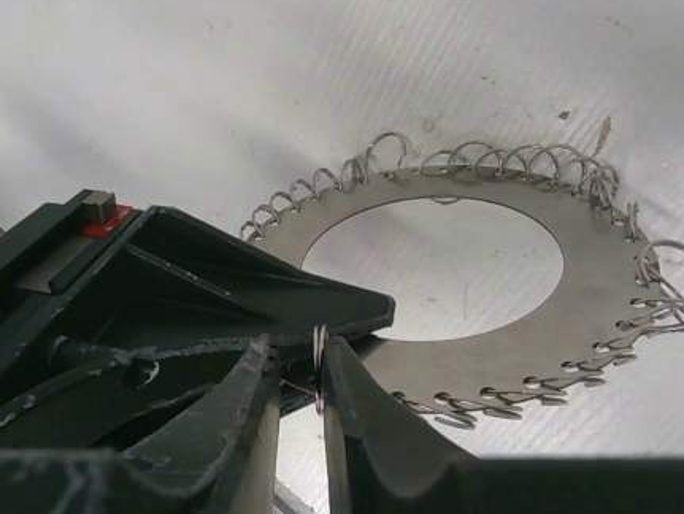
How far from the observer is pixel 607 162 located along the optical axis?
0.799 ft

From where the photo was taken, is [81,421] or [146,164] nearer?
[81,421]

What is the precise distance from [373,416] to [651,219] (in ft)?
0.620

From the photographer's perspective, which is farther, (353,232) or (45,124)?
(45,124)

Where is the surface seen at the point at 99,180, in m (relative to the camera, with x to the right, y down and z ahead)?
(-0.141, -0.045, 0.351)

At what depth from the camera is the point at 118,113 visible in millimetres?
337

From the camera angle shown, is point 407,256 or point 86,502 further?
point 407,256

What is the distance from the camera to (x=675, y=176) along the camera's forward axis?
0.235 metres

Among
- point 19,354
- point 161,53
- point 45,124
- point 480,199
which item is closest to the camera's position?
point 19,354

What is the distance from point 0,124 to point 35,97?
37 mm

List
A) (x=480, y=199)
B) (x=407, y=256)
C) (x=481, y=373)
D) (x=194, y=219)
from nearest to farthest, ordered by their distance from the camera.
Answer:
1. (x=481, y=373)
2. (x=194, y=219)
3. (x=480, y=199)
4. (x=407, y=256)

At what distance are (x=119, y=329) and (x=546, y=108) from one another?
0.183 metres

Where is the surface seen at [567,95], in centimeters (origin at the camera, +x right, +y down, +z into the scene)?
(8.7, -6.2, 24.5)

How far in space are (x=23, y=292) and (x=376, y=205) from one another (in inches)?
6.18

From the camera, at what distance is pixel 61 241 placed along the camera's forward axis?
0.546ft

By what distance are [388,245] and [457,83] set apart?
0.076m

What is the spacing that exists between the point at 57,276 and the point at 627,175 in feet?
0.671

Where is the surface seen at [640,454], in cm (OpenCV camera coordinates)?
(12.4, 8.2, 26.1)

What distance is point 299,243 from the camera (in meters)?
0.228

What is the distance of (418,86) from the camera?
26.8 cm

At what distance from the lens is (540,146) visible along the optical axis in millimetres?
252

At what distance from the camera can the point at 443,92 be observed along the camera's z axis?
0.867 ft

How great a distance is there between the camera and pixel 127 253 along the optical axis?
6.58 inches
